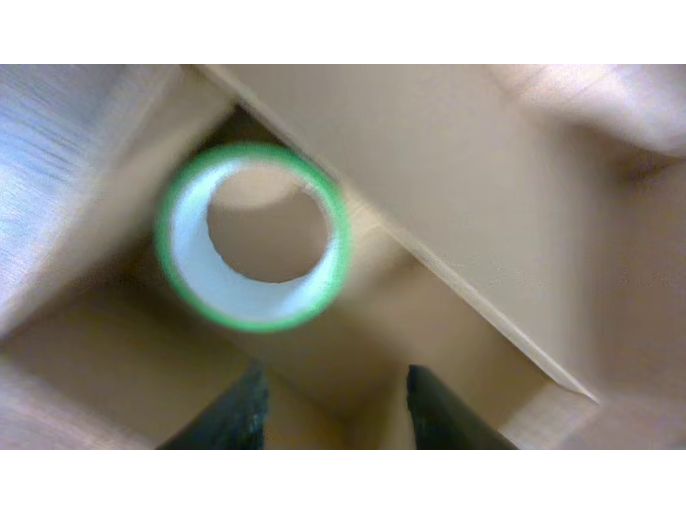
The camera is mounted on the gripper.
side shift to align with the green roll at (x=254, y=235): left 5.1 centimeters
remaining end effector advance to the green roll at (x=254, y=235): 11.9 centimeters
